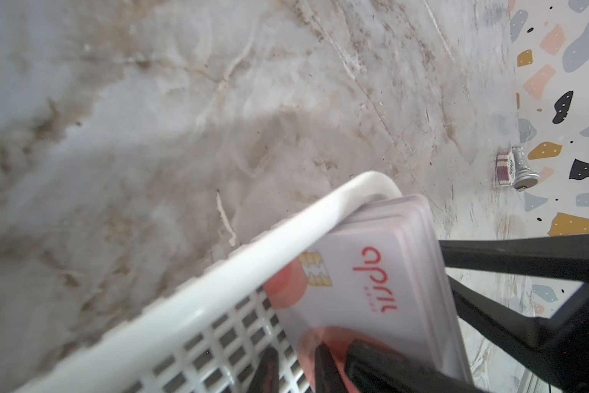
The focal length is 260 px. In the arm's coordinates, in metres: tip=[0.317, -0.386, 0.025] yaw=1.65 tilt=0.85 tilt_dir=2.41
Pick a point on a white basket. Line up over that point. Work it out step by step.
White basket: at (163, 376)
Going straight down, the gripper lands at: (273, 354)
Error right in the picture ≈ -0.042 m
Error up in the picture ≈ 0.005 m (measured in the arm's xy plane; from this camera angle, the point appears below the landing spot)
Picture right, in the arm's axes = (cos(yaw), sin(yaw)) = (cos(1.65), sin(1.65)) = (-0.079, 0.997)
Picture up, in the arm's axes = (-sin(yaw), cos(yaw)) = (-0.997, -0.079)
Move = error right × picture right + error up × picture up = -0.042 × (-0.079, 0.997) + 0.005 × (-0.997, -0.079) = (-0.002, -0.042) m
Goal = tip + move = (0.317, -0.386) + (-0.002, -0.042) = (0.315, -0.428) m
Length of the move = √((-0.002)² + (-0.042)²) = 0.042 m
Lined up before the move (within 0.02 m)? 0.042 ≥ 0.02, so no
